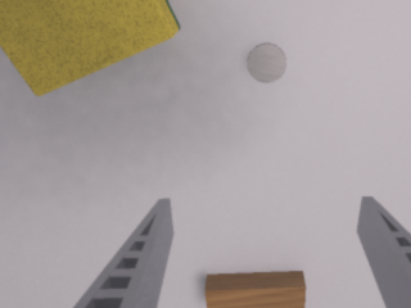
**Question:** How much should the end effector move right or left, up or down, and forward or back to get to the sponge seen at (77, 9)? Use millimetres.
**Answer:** 93 mm to the left; 65 mm up; 93 mm forward

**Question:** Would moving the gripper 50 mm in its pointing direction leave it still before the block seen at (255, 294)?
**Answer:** yes

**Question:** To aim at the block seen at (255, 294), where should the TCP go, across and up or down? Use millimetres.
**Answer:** 2 mm to the left; 150 mm down

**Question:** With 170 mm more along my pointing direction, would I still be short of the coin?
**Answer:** no

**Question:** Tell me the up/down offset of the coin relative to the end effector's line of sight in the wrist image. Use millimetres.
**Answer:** 31 mm up

